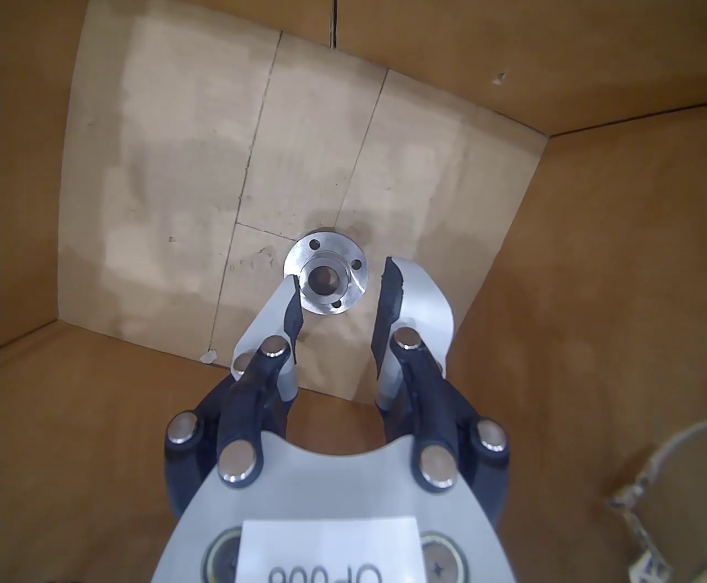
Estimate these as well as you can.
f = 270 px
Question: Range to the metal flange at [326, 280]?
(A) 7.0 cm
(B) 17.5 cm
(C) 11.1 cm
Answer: (B)

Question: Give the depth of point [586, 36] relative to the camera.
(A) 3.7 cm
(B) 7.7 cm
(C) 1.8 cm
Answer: (B)

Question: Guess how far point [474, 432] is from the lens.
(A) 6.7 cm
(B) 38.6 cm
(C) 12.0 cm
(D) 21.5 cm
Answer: (A)

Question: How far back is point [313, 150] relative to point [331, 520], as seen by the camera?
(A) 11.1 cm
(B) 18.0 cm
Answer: (A)

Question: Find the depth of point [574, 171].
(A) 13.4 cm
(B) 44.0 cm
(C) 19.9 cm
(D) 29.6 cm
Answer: (A)

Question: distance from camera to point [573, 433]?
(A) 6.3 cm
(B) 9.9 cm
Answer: (B)

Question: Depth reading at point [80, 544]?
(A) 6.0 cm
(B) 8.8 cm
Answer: (B)

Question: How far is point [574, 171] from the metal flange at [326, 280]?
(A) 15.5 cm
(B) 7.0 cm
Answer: (A)

